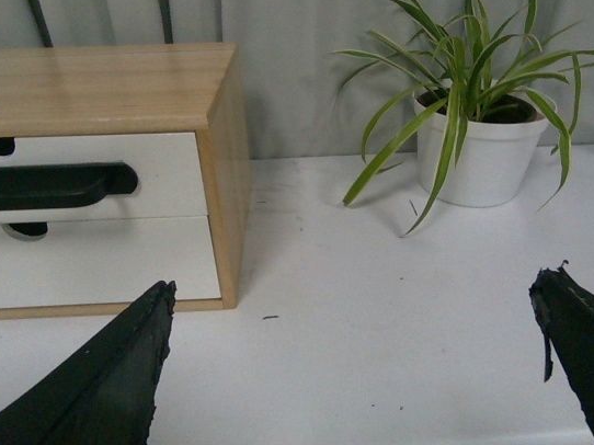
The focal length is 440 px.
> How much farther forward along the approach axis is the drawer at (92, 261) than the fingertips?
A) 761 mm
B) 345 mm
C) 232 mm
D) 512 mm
C
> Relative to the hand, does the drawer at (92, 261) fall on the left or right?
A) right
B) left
B
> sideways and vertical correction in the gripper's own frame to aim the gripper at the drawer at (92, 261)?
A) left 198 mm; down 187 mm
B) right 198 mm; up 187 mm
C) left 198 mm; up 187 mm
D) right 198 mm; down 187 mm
A
